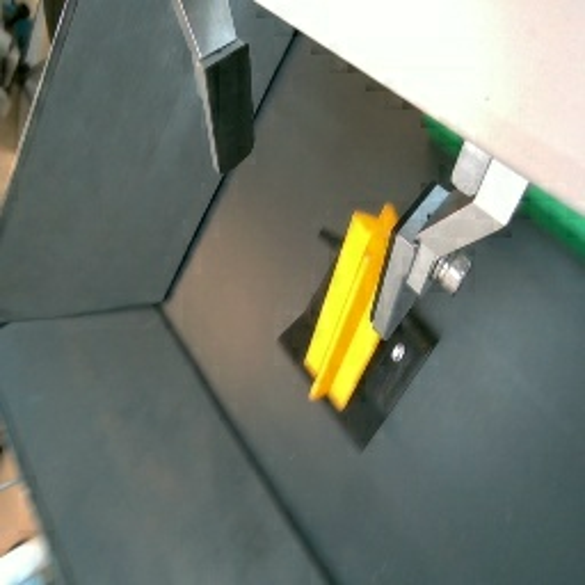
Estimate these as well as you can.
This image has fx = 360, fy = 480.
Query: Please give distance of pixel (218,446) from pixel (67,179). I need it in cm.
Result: approx. 30.7 centimetres
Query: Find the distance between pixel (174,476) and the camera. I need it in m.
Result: approx. 0.416 metres
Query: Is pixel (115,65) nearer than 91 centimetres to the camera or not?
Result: yep
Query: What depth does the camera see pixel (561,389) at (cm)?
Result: approx. 29.7 centimetres
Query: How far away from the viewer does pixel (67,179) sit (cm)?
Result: approx. 43.2 centimetres
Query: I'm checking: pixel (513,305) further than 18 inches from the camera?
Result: nope
